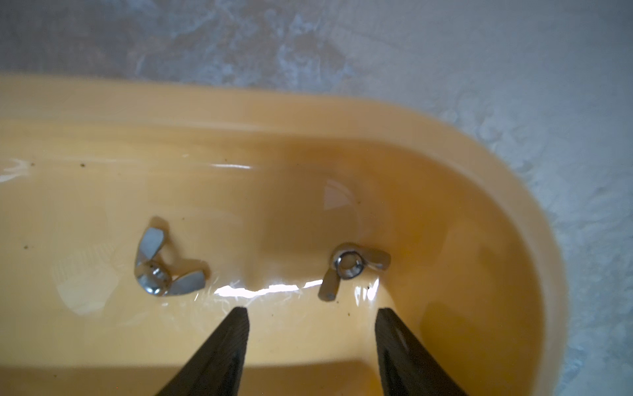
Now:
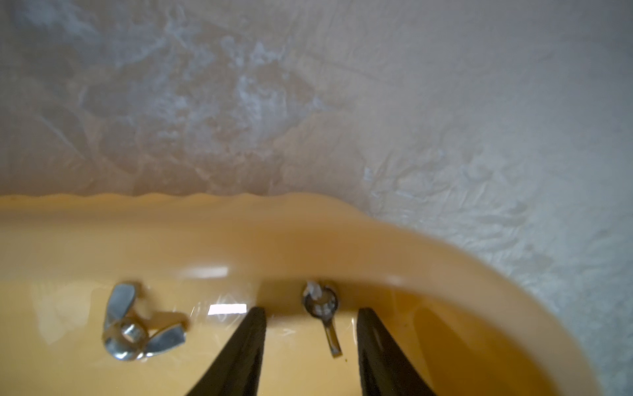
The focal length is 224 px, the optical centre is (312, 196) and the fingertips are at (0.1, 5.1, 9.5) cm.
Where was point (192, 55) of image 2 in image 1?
[238, 26]
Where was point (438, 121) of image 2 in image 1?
[454, 86]
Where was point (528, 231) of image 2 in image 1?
[534, 188]
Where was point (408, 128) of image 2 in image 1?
[428, 93]
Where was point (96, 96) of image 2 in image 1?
[152, 64]
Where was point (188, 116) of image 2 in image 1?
[233, 82]
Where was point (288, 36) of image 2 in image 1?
[323, 9]
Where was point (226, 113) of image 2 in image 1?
[267, 79]
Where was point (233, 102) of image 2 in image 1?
[273, 69]
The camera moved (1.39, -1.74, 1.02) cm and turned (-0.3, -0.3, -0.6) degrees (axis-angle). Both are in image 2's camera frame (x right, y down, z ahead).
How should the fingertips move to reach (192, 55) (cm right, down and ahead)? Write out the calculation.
In image 1: (238, 26)
Lens distortion: small
Corrected for the turn = (238, 26) rotated by (0.3, 0.3, 0.6) degrees = (241, 24)
Parallax in x = 241 - 192 = 49 px
Pixels from centre = 241 - 312 = -71 px
Depth = (focal length * move right - pixels from centre * move ahead) / parallax = (224 * 1.39 - (-71) * 1.02) / 49 = (311.36 - (-72.42)) / 49 = 383.78 / 49 = 7.8 cm
Right of the camera ~ -4.2 cm
Down from the camera ~ -4.6 cm
From the fingertips = (right, down, depth) - fingertips = (-4.2, -4.6, 7.8) - (0.1, 5.1, 9.5) = (-4.3, -9.7, -1.7) cm
Is that point where the fingertips would close? no
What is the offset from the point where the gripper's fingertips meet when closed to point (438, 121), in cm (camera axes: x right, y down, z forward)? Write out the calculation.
In image 1: (454, 86)
Lens distortion: small, but non-square pixels can throw off triangulation
Depth ~ 8.7 cm
Right of the camera ~ 4.9 cm
Down from the camera ~ -2.7 cm
From the fingertips = (right, down, depth) - fingertips = (4.9, -2.7, 8.7) - (0.1, 5.1, 9.5) = (4.8, -7.8, -0.8) cm
Is that point where the fingertips would close? no
